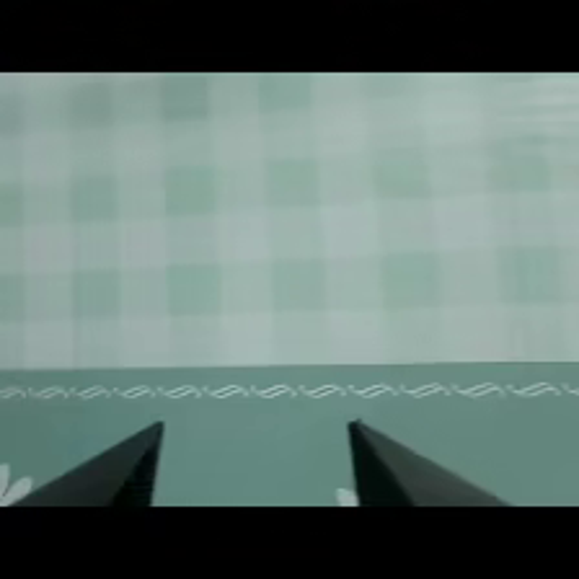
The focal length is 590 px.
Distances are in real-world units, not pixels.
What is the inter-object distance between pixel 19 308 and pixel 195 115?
0.213 metres

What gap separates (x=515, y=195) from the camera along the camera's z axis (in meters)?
0.429

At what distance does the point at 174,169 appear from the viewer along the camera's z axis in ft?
1.565

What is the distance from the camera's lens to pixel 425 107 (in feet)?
1.470

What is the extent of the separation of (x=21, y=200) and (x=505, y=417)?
412 millimetres

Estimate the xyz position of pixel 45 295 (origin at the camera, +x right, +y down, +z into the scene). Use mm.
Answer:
(-167, -21, 481)

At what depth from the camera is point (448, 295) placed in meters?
0.429

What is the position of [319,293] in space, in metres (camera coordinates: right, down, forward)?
(0.051, -0.021, 0.445)

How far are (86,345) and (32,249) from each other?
9.4 cm

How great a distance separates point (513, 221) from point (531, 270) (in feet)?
0.124

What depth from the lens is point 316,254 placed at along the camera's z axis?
1.476 feet

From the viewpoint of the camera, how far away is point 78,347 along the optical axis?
1.544ft

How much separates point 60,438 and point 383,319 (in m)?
0.264

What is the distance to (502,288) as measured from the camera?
1.390ft

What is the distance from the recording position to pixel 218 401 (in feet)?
1.464

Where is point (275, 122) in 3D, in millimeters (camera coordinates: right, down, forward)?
(19, -158, 469)

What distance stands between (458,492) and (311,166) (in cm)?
35.9

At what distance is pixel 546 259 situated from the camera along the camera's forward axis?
1.380ft
